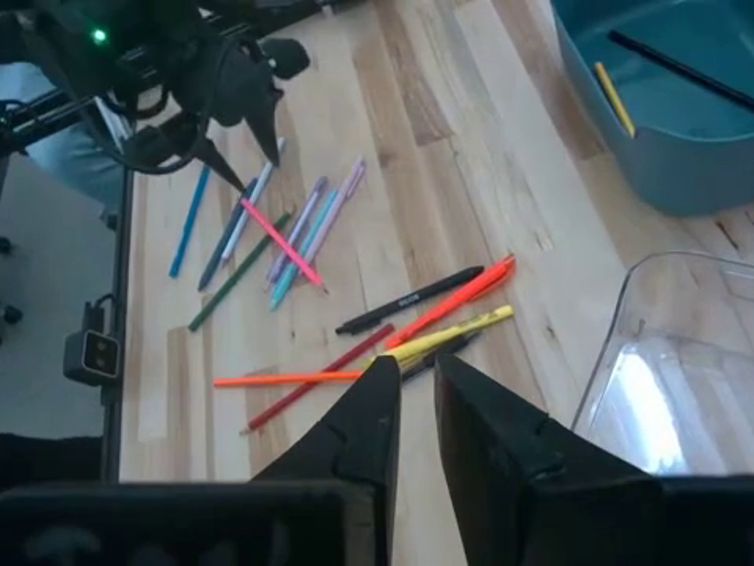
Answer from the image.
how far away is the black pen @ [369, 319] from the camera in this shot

18.2 in

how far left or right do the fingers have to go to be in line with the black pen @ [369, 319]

left 0.3 in

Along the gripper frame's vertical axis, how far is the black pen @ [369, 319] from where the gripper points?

down 5.3 in

